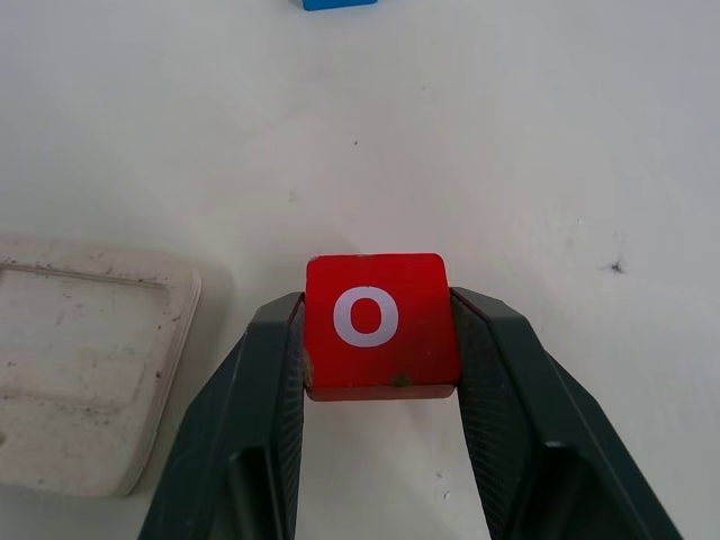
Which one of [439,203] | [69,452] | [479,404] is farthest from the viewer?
[439,203]

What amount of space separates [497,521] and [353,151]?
4.80 inches

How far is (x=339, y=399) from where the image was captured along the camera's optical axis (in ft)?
0.315

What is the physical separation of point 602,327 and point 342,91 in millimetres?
121

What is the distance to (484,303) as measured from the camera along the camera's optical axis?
3.45 inches

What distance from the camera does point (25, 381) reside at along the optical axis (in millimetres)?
115

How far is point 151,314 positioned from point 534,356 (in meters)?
0.100

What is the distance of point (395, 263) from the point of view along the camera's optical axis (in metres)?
0.102

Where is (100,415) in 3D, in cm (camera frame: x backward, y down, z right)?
(-11.0, 3.7, -6.4)

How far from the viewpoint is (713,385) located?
11.9cm

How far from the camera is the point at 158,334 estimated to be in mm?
119

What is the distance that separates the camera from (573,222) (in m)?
0.142

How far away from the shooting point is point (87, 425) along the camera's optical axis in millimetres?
109

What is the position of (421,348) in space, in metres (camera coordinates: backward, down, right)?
(-0.091, 0.016, 0.014)

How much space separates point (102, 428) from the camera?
109mm

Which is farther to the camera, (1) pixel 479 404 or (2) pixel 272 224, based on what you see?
(2) pixel 272 224

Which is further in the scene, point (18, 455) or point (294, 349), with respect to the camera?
point (18, 455)

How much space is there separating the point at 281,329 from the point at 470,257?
7.9cm

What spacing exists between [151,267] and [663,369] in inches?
5.76

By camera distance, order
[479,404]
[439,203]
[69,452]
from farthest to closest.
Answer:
[439,203]
[69,452]
[479,404]

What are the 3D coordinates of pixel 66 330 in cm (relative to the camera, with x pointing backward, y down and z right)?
(-12.2, 1.7, -7.9)

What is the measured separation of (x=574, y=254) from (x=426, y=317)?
7.0 centimetres
